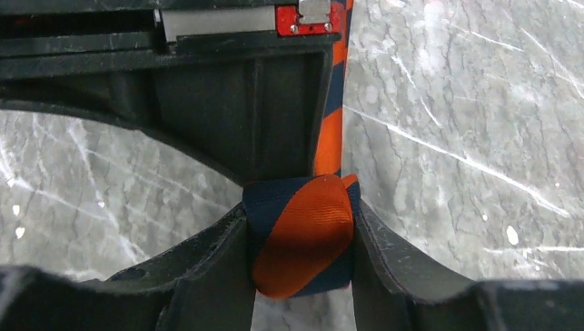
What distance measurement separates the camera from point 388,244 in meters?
0.095

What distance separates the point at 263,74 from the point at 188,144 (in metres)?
0.035

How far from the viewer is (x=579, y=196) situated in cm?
18.7

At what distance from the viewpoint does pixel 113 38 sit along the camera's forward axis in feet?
0.328

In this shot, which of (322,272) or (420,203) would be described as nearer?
(322,272)

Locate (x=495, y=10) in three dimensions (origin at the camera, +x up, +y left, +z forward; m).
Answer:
(0.091, -0.119, 0.218)

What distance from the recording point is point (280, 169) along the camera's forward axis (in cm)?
15.2

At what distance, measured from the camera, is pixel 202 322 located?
0.076 m

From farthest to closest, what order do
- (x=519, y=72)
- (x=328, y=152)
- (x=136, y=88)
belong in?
(x=519, y=72) → (x=328, y=152) → (x=136, y=88)

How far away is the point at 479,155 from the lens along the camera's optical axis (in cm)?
19.3

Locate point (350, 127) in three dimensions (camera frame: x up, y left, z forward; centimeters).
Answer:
(1.9, -3.0, 19.7)

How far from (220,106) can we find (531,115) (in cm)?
16.7

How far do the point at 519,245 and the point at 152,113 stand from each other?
0.564ft

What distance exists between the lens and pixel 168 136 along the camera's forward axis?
129 mm

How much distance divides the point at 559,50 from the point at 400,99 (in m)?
0.102

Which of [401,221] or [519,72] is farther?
[519,72]

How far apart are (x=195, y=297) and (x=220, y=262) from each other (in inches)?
0.64

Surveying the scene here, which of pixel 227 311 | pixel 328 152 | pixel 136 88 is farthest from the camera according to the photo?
pixel 328 152

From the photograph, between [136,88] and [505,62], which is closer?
[136,88]

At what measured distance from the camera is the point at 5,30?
3.75 inches

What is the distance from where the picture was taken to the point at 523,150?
0.194 meters

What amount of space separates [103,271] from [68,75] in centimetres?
10.0

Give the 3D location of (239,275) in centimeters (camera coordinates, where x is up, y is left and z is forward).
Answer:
(-3.0, 1.4, 10.7)
